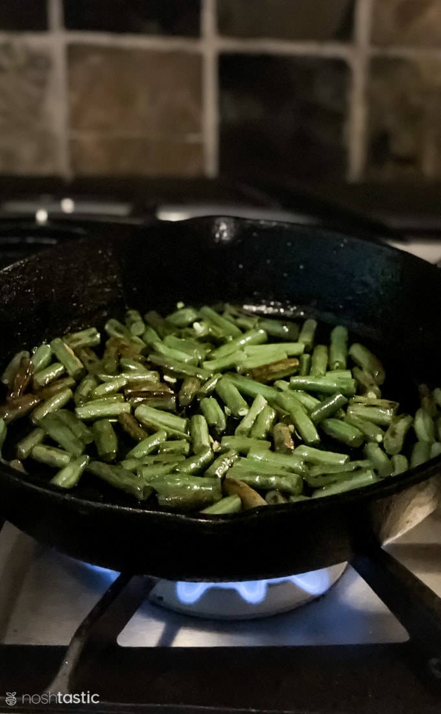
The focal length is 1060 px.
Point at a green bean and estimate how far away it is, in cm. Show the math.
Location: (325, 385)
Edges: (290, 382), (356, 387)
Apparent size = sqrt((356 - 290)^2 + (387 - 382)^2) = 66 px
Physical size ≈ 3.7 cm
Distance = focal length * physical size / apparent size = 1060 * 3.7 / 66 = 59.4 cm
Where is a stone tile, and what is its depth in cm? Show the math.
Location: (134, 156)
Edges: (71, 152), (203, 159)
Apparent size = sqrt((203 - 71)^2 + (159 - 152)^2) = 132 px
Physical size ≈ 10.1 cm
Distance = focal length * physical size / apparent size = 1060 * 10.1 / 132 = 81.1 cm
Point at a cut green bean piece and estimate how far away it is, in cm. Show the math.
Location: (120, 479)
Edges: (88, 463), (150, 493)
Apparent size = sqrt((150 - 88)^2 + (493 - 463)^2) = 69 px
Physical size ≈ 3.3 cm
Distance = focal length * physical size / apparent size = 1060 * 3.3 / 69 = 50.7 cm
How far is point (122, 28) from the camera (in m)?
0.768
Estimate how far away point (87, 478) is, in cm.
52.2
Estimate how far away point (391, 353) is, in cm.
62.6
